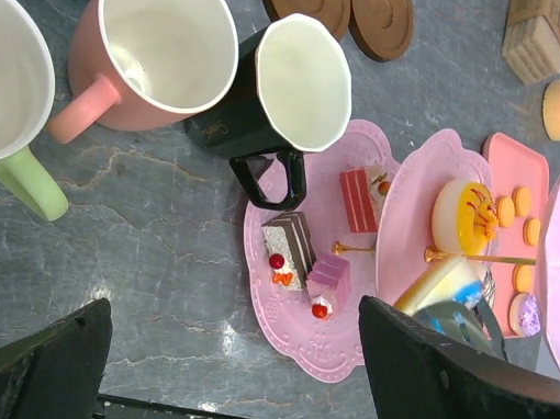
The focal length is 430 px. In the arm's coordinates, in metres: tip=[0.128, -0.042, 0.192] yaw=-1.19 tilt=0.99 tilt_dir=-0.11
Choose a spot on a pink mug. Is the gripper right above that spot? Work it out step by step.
Pink mug: at (153, 55)
Where the gripper would land: (80, 276)
Offset right in the image ≈ 0.045 m
Offset up in the image ≈ 0.155 m
Image right, in the arm's axes = (cos(yaw), sin(yaw)) = (cos(-1.19), sin(-1.19)) = (0.372, -0.928)
Image up, in the arm's axes = (-sin(yaw), cos(yaw)) = (0.928, 0.372)
Move = offset right · image right + offset up · image up = 0.045 · (0.372, -0.928) + 0.155 · (0.928, 0.372) = (0.161, 0.016) m
Goal = tip + move = (0.128, -0.042) + (0.161, 0.016) = (0.289, -0.026) m
Distance to move = √(0.161² + 0.016²) = 0.162 m
Lined up (within 0.02 m)? 0.162 ≥ 0.02, so no
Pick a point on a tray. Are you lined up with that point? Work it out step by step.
Tray: at (326, 349)
Where the gripper would land: (80, 276)
Offset right in the image ≈ 0.239 m
Offset up in the image ≈ -0.086 m
Image right, in the arm's axes = (cos(yaw), sin(yaw)) = (cos(-1.19), sin(-1.19)) = (0.372, -0.928)
Image up, in the arm's axes = (-sin(yaw), cos(yaw)) = (0.928, 0.372)
Move = offset right · image right + offset up · image up = 0.239 · (0.372, -0.928) + (-0.086) · (0.928, 0.372) = (0.009, -0.254) m
Goal = tip + move = (0.128, -0.042) + (0.009, -0.254) = (0.137, -0.296) m
Distance to move = √(0.009² + (-0.254)²) = 0.254 m
Lined up (within 0.02 m)? 0.254 ≥ 0.02, so no
